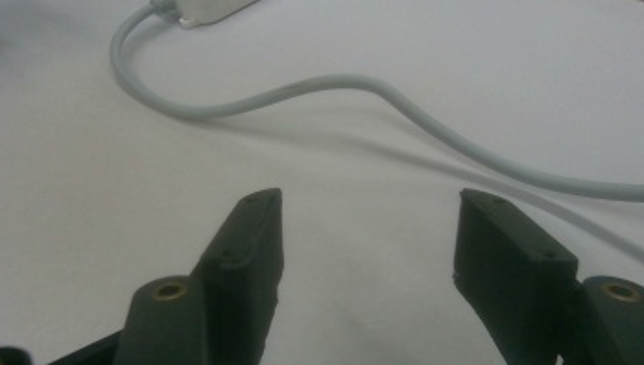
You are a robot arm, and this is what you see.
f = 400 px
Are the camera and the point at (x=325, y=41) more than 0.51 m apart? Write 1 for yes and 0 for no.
0

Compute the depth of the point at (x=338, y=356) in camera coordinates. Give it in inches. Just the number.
5.6

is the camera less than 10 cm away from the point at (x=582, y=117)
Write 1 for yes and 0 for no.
0

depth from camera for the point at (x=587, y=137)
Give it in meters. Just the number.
0.214

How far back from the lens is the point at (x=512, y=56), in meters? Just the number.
0.274

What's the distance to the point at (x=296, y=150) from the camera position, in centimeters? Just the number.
21.9

